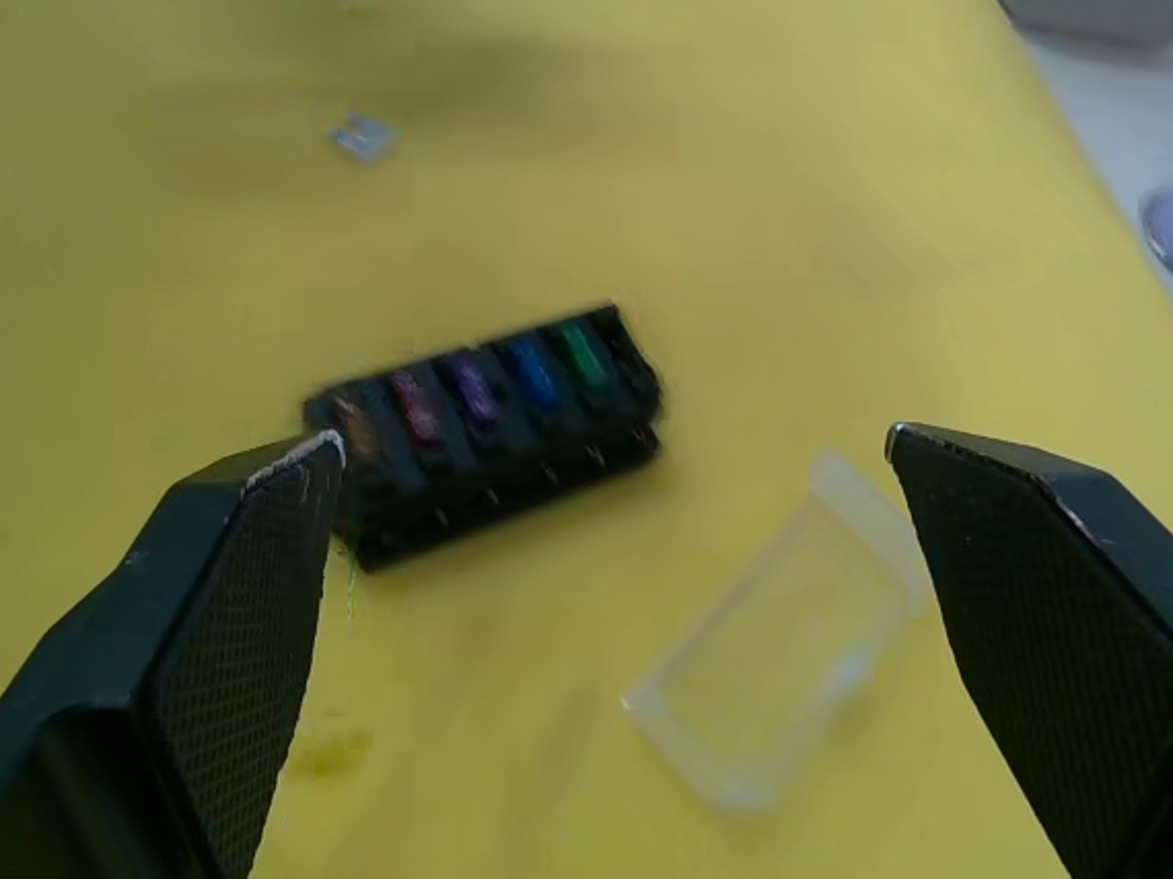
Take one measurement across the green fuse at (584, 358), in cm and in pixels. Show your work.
Real span ≈ 2.0 cm
Endpoints: (566, 325), (601, 388)
Span in pixels = √((601 - 566)² + (388 - 325)²) = 72 px
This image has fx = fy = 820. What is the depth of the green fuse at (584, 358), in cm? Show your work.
Distance from the camera = focal length × real span / span in pixels = 820 × 2.0 / 72 = 22.8 cm
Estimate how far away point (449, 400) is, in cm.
20.4
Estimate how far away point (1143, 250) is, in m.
0.394
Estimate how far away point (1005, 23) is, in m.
0.425
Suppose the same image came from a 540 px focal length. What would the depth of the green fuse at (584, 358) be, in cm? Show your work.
Distance from the camera = focal length × real span / span in pixels = 540 × 2.0 / 72 = 15.0 cm
